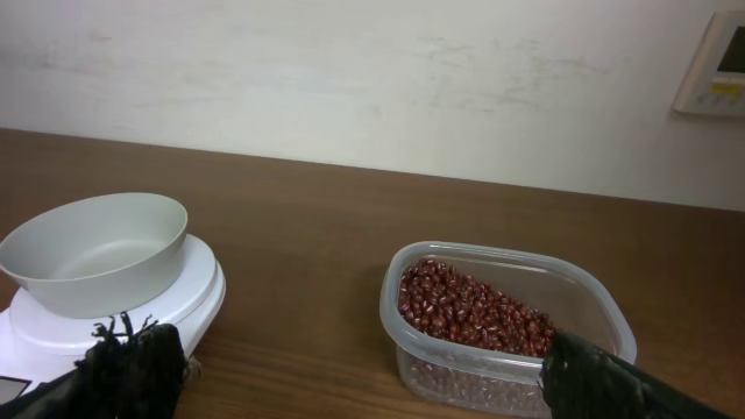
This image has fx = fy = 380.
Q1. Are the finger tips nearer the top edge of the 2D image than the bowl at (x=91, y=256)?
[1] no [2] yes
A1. [1]

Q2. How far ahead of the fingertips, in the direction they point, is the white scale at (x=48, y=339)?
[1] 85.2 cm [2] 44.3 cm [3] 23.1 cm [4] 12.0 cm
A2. [4]

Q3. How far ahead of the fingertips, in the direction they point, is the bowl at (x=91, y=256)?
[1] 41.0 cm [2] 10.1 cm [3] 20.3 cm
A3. [3]

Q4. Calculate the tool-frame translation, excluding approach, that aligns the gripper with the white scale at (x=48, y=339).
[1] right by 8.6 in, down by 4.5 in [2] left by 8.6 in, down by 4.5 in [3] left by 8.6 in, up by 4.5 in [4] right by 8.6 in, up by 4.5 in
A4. [2]

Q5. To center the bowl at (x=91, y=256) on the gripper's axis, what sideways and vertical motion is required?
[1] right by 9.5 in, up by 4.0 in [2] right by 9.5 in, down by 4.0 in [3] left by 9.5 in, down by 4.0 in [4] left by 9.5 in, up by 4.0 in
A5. [3]

